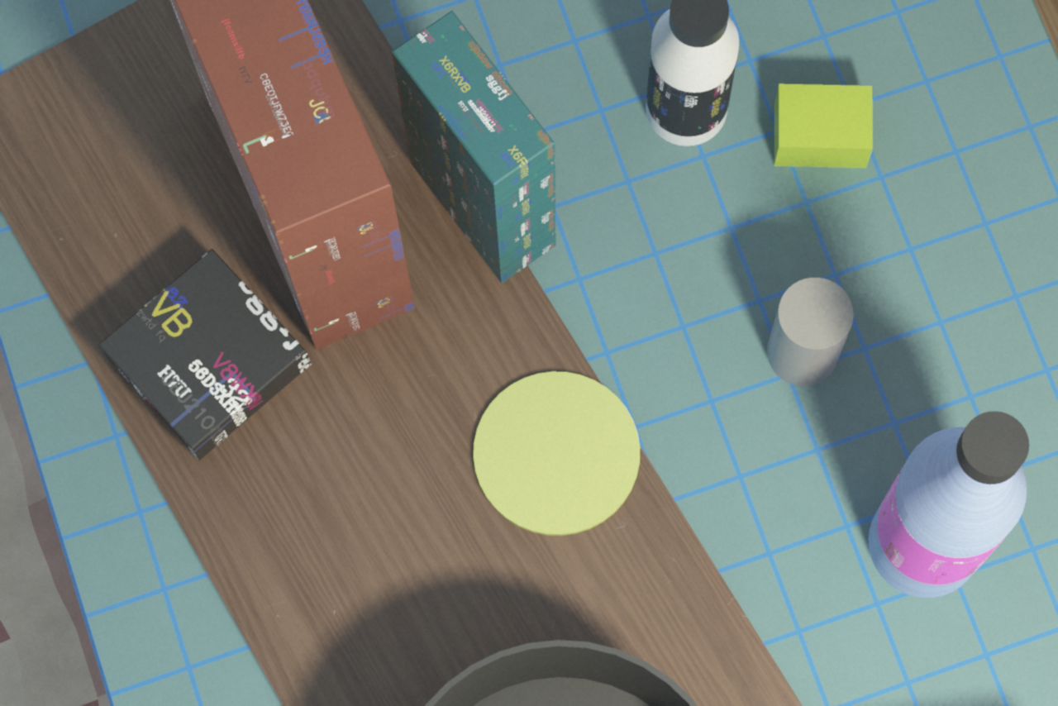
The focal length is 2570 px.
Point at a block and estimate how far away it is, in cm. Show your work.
Location: (823, 126)
Endpoints: (774, 126), (871, 126)
Size in pixels = 871 − 774 = 97 px
True size ≈ 5.2 cm
Distance from the camera = focal length × true size / size in pixels = 2570 × 5.2 / 97 = 137.8 cm
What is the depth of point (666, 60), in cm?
133.3
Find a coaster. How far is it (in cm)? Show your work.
Location: (556, 453)
Endpoints: (474, 453), (639, 453)
Size in pixels = 639 − 474 = 165 px
True size ≈ 8.9 cm
Distance from the camera = focal length × true size / size in pixels = 2570 × 8.9 / 165 = 138.6 cm
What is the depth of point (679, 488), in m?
1.379
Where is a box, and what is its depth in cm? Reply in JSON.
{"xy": [477, 145], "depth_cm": 125.2}
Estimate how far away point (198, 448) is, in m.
1.364
